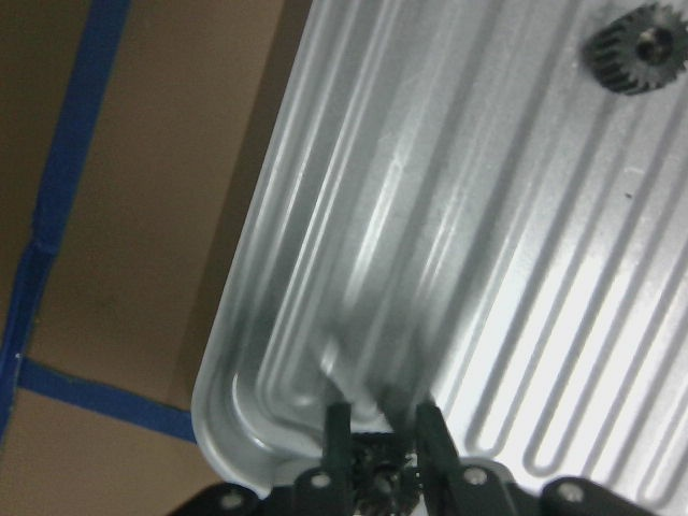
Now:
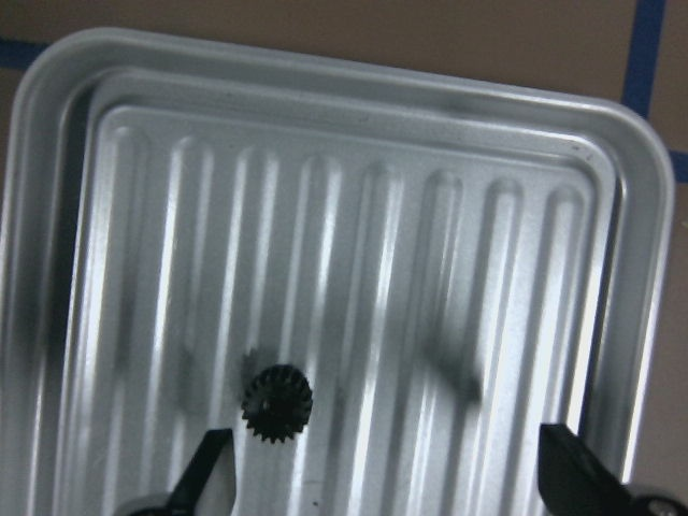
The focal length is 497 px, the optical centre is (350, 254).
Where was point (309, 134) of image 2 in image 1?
out of view
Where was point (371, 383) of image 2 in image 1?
out of view
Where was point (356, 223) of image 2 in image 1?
out of view
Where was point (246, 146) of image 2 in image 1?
out of view
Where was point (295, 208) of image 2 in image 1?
out of view
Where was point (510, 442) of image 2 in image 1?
out of view
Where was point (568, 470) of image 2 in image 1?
on the gripper
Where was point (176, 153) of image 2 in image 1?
out of view
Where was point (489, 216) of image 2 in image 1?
out of view
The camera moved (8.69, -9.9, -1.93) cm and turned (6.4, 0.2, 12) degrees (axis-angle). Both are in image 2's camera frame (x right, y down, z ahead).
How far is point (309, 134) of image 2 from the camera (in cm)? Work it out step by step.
In image 1: out of view, so can't triangulate
Depth by eye ≈ 15.4 cm
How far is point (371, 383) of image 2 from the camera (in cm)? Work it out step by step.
In image 1: out of view, so can't triangulate
Depth by eye ≈ 16.1 cm
